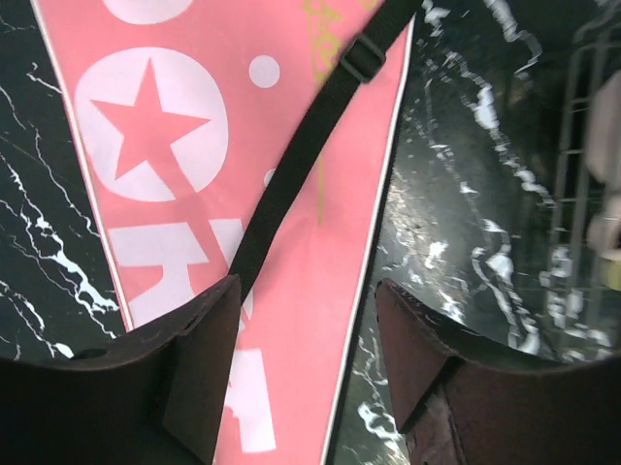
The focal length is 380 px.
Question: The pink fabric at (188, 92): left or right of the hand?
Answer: left

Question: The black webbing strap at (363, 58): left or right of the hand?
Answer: right

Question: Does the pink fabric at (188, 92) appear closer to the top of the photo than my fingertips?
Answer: yes

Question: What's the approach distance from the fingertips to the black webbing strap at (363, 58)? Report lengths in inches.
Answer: 5.4

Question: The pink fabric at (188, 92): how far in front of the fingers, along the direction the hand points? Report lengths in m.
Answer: 0.132

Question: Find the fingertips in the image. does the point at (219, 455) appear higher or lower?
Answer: lower

